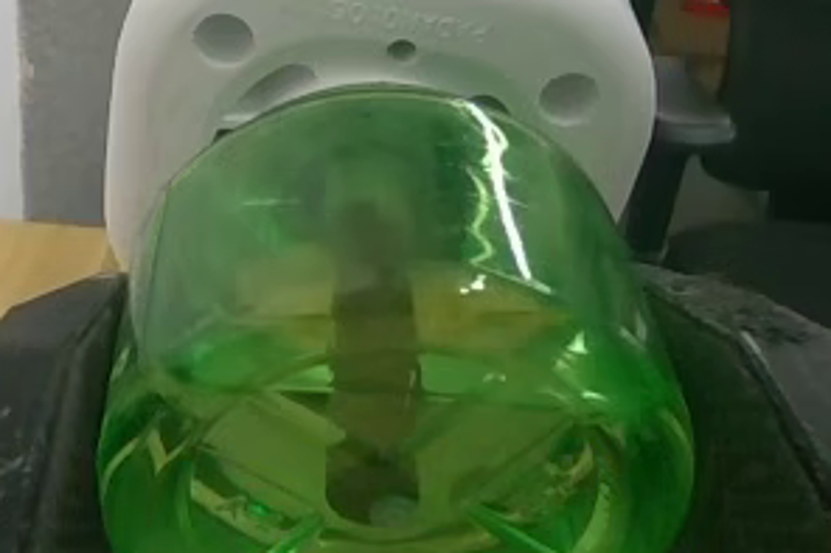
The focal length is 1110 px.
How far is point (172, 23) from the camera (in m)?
0.10
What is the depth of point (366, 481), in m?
0.08
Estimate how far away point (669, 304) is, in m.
0.08
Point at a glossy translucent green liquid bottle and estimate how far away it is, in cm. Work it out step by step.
Position in the image: (397, 444)
Endpoints: (113, 380), (672, 380)
Size in the image = 672 − 113 = 559 px
Real size ≈ 3.8 cm
Depth = focal length × real size ÷ size in the image = 1110 × 3.8 ÷ 559 = 7.5 cm
